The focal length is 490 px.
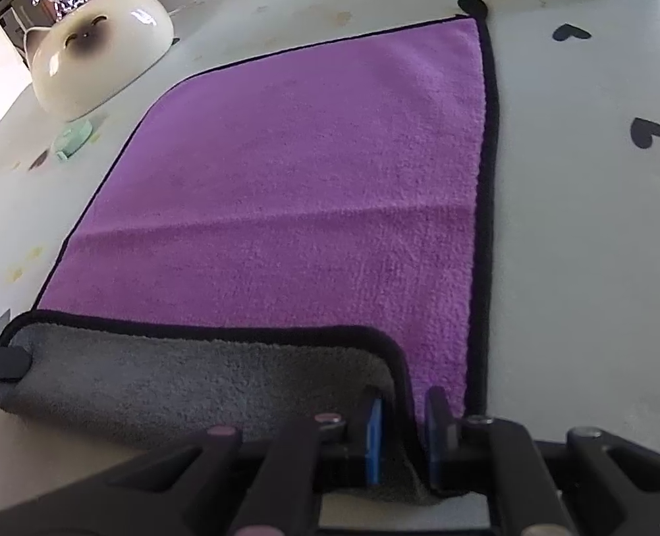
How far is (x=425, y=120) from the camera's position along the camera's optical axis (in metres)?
0.256

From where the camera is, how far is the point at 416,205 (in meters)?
0.221

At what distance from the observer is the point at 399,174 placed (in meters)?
0.238

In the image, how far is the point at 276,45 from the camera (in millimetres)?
391

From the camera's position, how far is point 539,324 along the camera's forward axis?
17.1 cm

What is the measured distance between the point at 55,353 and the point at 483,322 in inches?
8.12

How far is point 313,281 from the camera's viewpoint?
217 millimetres

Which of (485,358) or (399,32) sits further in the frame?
(399,32)

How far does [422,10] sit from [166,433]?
344 millimetres

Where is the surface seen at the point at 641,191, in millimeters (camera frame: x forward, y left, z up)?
(186, -138, 36)

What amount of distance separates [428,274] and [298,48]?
0.841 feet

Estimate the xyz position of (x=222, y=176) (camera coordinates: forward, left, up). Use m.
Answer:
(0.291, 0.066, 0.055)

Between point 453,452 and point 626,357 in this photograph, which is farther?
point 626,357

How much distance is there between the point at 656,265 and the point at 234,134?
26.1 centimetres

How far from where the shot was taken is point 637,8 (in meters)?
0.270

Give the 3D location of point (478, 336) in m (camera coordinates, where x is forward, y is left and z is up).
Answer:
(0.174, -0.054, -0.025)

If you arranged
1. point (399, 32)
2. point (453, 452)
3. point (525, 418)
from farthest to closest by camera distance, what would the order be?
1. point (399, 32)
2. point (525, 418)
3. point (453, 452)

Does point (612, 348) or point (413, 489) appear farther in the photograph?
point (612, 348)

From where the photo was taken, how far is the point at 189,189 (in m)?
0.295

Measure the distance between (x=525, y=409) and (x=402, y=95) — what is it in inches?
7.72

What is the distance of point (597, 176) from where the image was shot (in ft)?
0.652

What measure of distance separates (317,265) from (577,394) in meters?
0.124

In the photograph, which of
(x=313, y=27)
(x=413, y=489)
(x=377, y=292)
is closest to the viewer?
(x=413, y=489)
